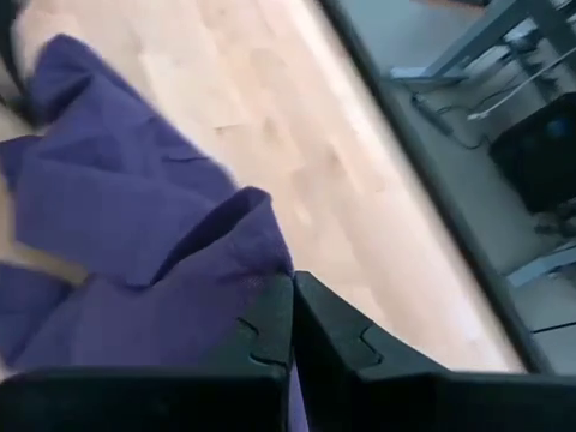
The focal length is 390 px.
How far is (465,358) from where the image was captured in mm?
432

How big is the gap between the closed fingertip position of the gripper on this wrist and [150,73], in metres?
0.344

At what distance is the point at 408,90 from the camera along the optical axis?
2211 millimetres

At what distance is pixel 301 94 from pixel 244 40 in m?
0.095

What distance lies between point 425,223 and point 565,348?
1941 millimetres

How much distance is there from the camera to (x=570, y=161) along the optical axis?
6.700ft

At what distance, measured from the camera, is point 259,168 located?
1.310ft

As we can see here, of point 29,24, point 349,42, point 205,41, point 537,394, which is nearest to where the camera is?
point 537,394

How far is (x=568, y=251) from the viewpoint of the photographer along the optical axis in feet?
6.249

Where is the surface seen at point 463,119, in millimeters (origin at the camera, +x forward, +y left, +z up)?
(2361, -1022, 565)

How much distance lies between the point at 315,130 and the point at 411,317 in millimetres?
233

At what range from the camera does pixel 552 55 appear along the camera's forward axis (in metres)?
2.254

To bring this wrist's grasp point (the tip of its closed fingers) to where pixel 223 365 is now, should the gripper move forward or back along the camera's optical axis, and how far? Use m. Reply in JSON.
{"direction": "back", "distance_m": 0.052}

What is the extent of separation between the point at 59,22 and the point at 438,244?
47.4 centimetres

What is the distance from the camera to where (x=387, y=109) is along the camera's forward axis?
53.4 centimetres

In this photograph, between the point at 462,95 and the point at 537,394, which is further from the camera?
the point at 462,95

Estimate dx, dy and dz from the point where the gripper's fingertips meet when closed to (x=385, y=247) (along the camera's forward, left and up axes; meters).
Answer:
(0.331, -0.105, -0.016)

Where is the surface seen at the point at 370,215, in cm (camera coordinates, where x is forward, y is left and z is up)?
(45.0, -9.2, 0.1)

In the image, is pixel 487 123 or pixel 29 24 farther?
pixel 487 123

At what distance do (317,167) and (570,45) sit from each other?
224.8cm

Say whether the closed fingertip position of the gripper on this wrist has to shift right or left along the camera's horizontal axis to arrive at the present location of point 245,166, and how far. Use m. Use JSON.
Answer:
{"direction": "left", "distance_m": 0.045}

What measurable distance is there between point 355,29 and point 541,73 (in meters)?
2.234

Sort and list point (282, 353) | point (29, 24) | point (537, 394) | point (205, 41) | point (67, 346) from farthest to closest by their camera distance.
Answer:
point (205, 41)
point (29, 24)
point (67, 346)
point (282, 353)
point (537, 394)

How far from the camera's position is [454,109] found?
2361 mm

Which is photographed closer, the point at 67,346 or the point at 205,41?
the point at 67,346

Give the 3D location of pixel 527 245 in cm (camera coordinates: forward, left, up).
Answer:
(214.6, -125.5, -15.6)

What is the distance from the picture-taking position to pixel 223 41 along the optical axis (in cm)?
44.9
